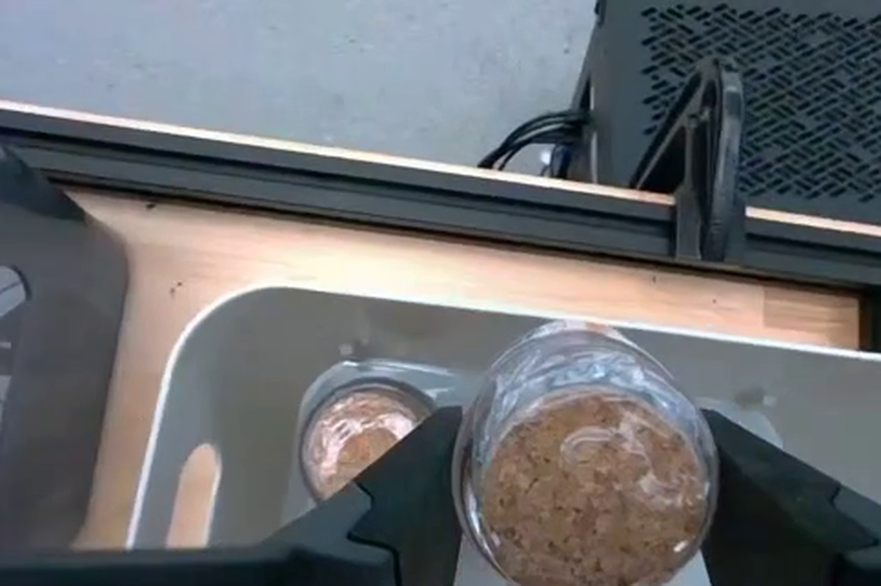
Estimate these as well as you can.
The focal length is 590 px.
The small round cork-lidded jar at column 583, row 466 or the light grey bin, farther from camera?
the light grey bin
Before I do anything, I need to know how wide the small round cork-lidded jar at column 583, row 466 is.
37 millimetres
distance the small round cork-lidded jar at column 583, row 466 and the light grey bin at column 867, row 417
125 millimetres
